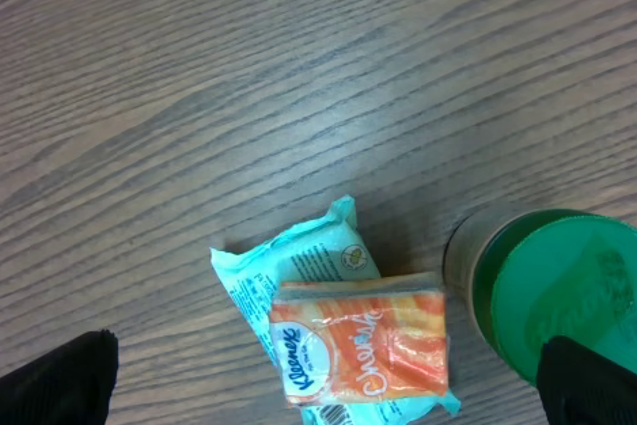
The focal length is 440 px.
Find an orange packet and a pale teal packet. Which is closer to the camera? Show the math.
Orange packet: at (356, 330), depth: about 17.6 cm
Pale teal packet: at (317, 253), depth: about 20.7 cm
Compare the depths: 17.6 < 20.7
Answer: orange packet
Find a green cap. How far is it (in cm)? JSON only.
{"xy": [586, 284], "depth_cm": 14.9}
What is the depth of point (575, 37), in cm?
22.8
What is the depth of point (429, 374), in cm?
17.3
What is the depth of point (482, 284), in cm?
16.4
